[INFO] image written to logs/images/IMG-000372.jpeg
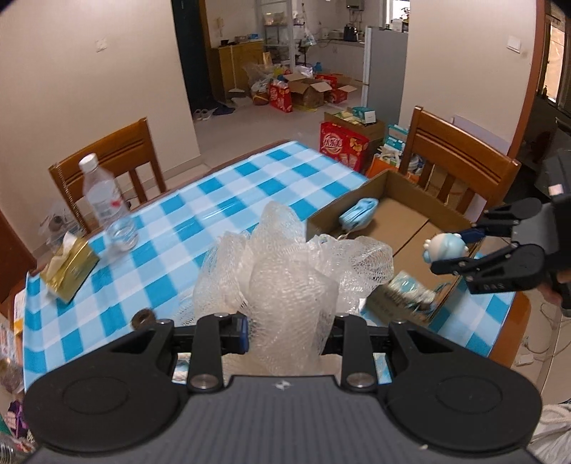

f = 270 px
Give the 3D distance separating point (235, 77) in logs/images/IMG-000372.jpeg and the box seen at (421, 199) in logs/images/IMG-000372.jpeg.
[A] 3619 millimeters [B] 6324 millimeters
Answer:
A
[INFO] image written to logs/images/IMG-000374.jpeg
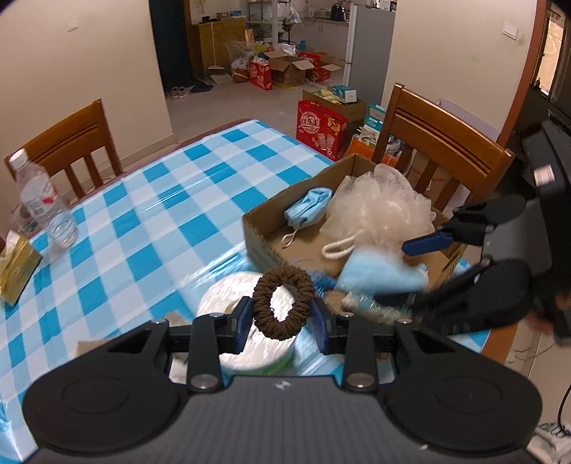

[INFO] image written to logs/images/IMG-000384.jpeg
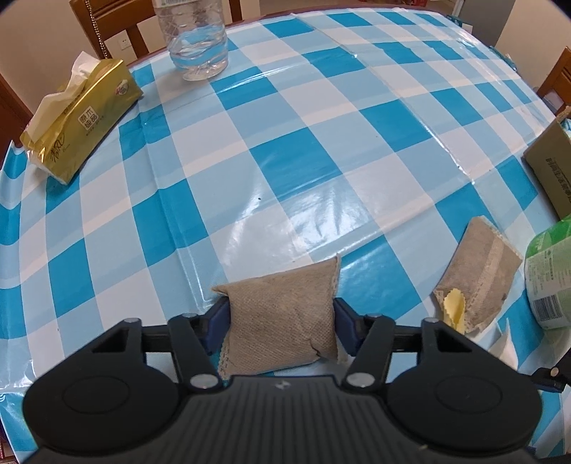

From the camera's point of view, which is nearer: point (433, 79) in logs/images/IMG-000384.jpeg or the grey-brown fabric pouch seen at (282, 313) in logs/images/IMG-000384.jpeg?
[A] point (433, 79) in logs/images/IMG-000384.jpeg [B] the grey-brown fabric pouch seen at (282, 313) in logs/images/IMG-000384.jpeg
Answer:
B
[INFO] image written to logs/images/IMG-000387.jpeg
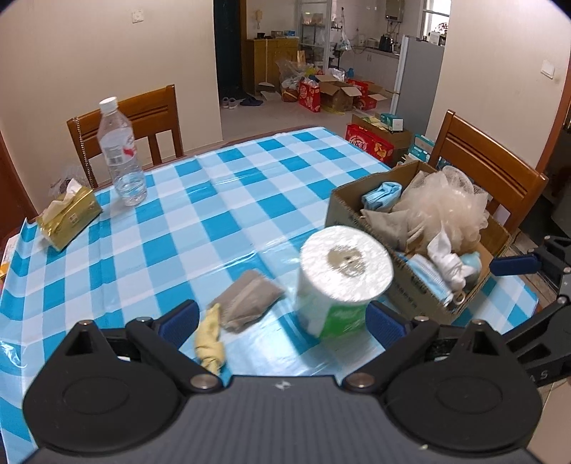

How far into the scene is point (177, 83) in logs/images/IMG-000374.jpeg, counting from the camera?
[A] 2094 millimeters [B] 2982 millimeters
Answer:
B
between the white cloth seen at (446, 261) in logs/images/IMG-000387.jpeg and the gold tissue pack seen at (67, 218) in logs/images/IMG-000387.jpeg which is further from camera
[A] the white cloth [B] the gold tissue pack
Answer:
B
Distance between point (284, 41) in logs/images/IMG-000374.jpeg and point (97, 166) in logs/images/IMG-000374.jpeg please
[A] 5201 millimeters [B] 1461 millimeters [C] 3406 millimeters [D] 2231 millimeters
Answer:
C
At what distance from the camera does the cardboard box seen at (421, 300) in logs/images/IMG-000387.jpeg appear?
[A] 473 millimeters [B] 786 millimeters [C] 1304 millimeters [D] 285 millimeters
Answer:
D
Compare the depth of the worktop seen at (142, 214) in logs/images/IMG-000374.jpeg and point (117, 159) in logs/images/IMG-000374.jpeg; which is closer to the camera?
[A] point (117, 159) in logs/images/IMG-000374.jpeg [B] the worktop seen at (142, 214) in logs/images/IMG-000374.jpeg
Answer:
B
